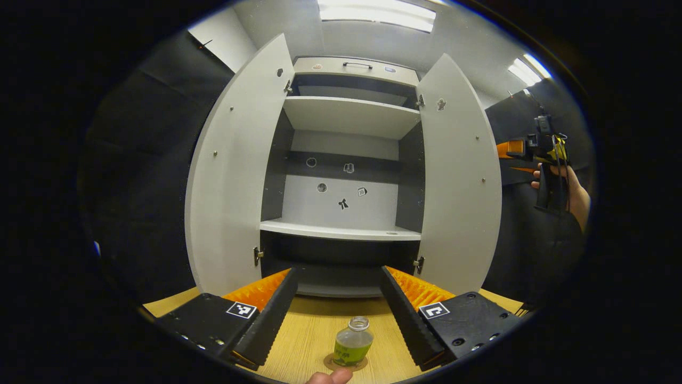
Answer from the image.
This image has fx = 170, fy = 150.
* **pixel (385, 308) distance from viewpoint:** 45.3 centimeters
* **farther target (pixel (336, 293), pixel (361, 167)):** Pixel (361, 167)
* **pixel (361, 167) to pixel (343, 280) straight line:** 48.5 centimeters
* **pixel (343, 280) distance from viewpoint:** 47.8 centimeters
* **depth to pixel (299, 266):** 55.5 centimeters
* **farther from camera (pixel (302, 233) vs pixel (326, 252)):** Pixel (326, 252)
